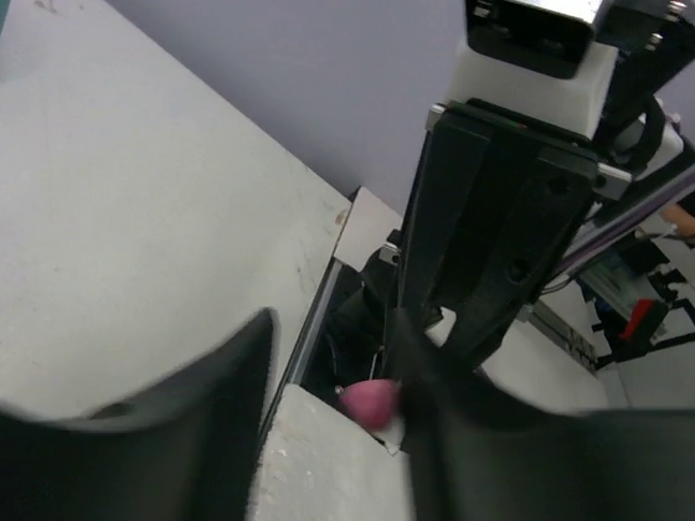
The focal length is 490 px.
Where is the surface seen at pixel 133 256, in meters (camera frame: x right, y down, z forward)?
(-0.193, -0.004, 0.438)

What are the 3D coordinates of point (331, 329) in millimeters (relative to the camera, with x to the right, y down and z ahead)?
(-17, 74, 522)

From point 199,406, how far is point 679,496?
0.066 m

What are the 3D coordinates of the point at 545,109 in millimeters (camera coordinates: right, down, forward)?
(74, -56, 178)

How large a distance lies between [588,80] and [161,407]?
0.557ft

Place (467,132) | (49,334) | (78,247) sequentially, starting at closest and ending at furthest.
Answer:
(467,132) < (49,334) < (78,247)

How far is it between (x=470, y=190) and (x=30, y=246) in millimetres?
360

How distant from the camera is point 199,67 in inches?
27.88

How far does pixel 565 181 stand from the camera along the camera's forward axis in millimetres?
166

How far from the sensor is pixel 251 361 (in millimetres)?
103

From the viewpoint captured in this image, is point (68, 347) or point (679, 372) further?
point (679, 372)

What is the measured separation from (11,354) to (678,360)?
258.0 cm

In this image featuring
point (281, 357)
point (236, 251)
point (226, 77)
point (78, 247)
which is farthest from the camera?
point (226, 77)

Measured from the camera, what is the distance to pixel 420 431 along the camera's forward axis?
0.078 metres

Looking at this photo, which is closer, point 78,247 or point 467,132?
point 467,132

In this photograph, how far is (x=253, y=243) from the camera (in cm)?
54.9

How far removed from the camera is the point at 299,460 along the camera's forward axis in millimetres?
415

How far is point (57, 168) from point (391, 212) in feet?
1.560

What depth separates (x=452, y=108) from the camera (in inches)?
7.14

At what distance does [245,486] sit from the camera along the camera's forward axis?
0.099 metres

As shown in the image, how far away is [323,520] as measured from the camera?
39.7cm

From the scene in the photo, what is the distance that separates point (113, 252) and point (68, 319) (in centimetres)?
7.9

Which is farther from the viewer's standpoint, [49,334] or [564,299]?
[564,299]
